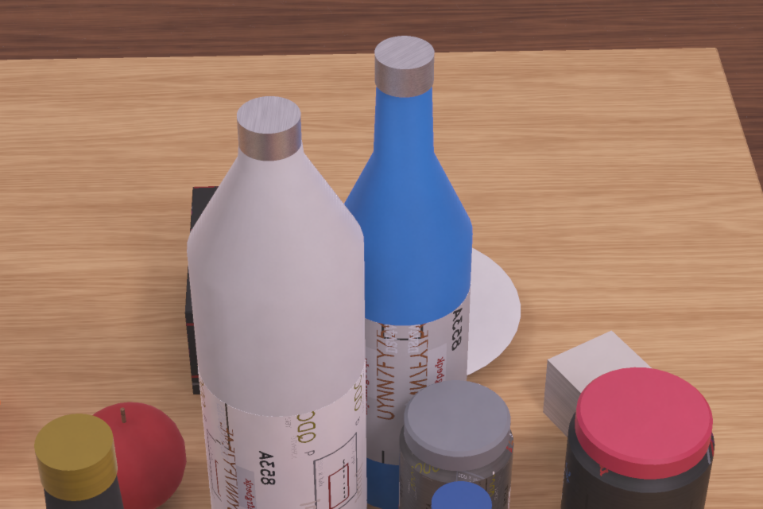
Operator: What's the range from the camera to the bottle at [408, 258] (millimeters)?
Robot: 908
Operator: Given 1800 millimetres, is the point at [224, 273] nearer the camera than that? True or false?
Robot: true
Operator: Depth estimate for the jar at [638, 444], please. Measure in millimeters.
Robot: 897
Operator: From the camera's viewpoint, is the point at [146, 40] closer in than the point at [276, 495]? True or false?
Robot: false
Operator: what depth is the point at [94, 328] at
Measure in millimeters.
Robot: 1153
Operator: how far is it the jar at [638, 444] to the bottle at [408, 258]
Measure in millimeters.
Robot: 154
Operator: Find the depth of the point at [220, 36]. Measure in millimeters.
Robot: 2637
Operator: Estimate depth: the point at [45, 176]. Measure in millimeters.
Robot: 1280
